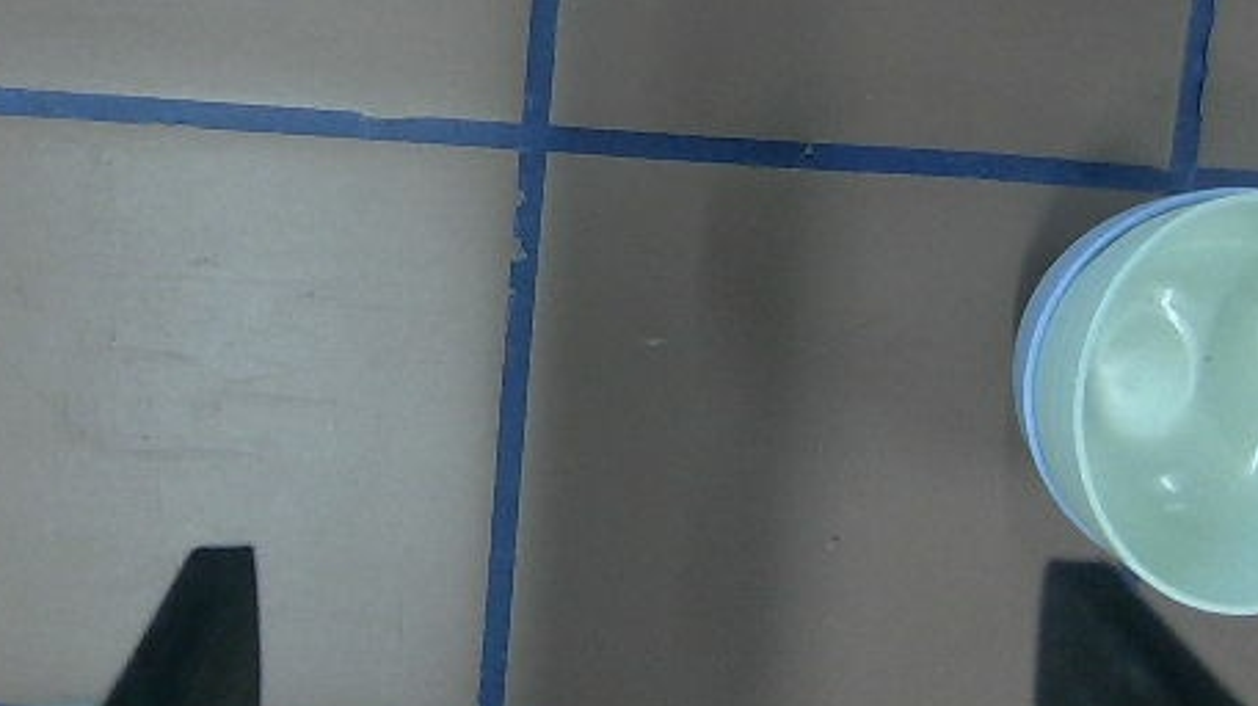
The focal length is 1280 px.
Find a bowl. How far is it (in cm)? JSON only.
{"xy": [1193, 365], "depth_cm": 47.5}
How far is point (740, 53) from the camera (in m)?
0.473
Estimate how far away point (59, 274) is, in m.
0.484
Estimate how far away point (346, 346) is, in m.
0.486
